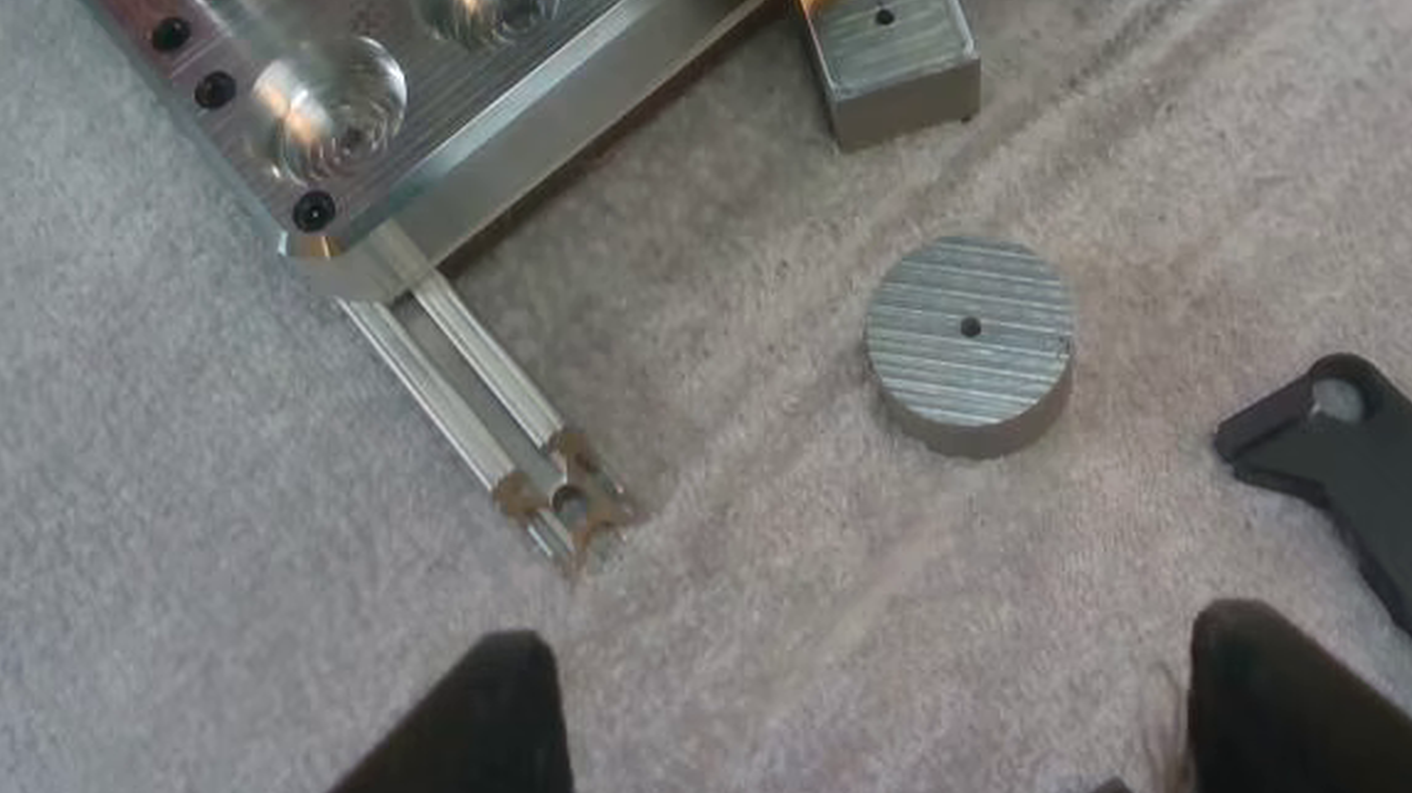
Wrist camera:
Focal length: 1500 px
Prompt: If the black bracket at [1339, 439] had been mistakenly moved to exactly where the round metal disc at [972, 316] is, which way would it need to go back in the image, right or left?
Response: right

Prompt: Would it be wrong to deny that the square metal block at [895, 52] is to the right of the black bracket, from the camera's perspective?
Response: no

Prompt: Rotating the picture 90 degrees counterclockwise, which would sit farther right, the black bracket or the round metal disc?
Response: the black bracket

